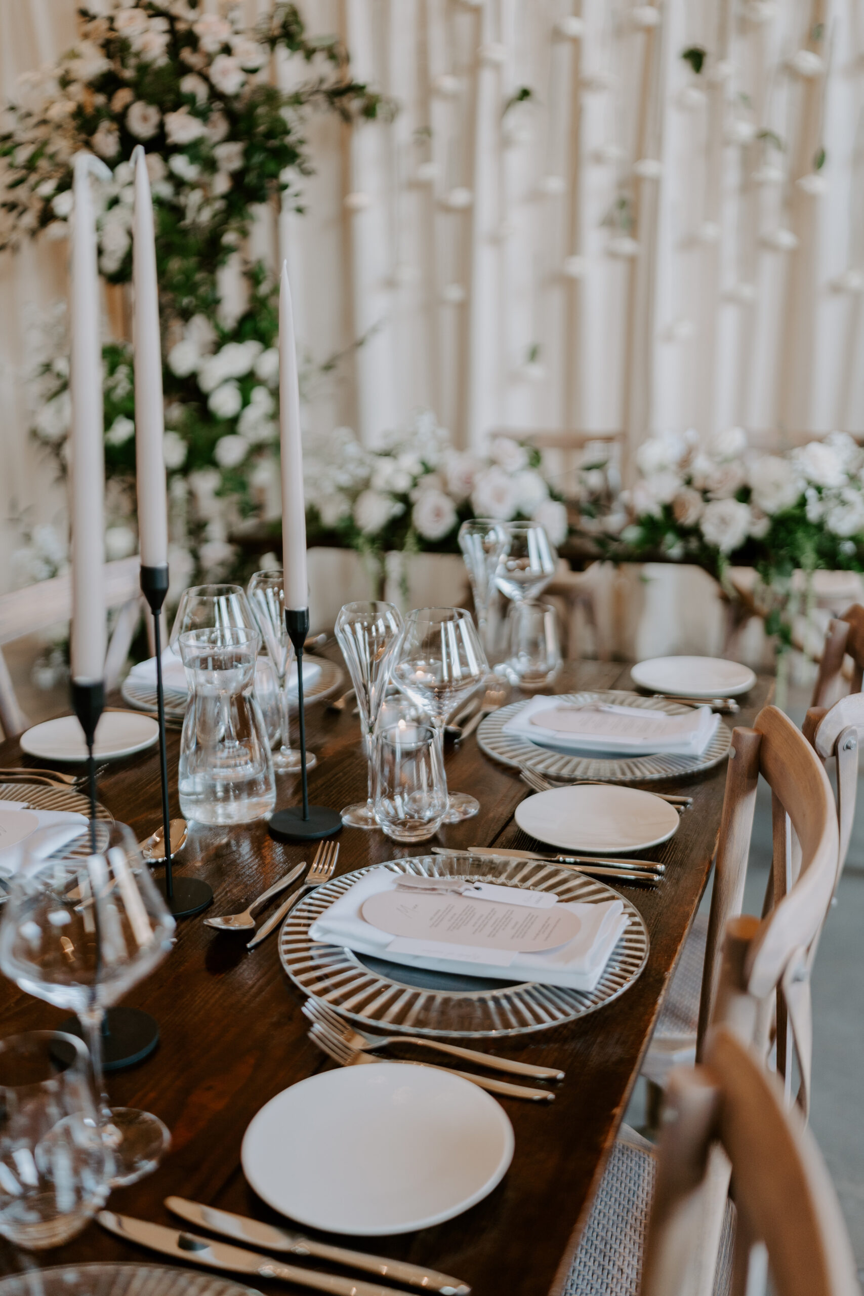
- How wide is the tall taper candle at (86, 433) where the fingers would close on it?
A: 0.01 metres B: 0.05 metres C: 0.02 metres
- C
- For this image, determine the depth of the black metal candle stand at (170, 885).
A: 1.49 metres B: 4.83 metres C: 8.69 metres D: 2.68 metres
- A
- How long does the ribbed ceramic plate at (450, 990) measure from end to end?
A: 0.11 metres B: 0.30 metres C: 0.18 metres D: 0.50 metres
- B
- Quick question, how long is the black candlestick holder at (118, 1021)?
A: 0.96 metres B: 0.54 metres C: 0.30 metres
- C
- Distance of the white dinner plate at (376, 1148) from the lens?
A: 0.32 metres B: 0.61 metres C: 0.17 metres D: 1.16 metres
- D
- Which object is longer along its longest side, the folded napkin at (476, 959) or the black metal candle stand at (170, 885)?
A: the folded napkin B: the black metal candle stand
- B
